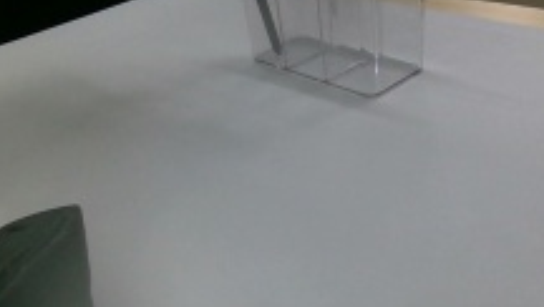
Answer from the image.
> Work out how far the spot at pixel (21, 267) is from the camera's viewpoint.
0.07m
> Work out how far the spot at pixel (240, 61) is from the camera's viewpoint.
0.44m
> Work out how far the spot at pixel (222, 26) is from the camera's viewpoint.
0.53m
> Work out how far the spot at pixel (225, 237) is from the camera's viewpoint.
0.26m
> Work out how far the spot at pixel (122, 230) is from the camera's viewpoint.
0.28m
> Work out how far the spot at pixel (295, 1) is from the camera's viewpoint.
0.37m
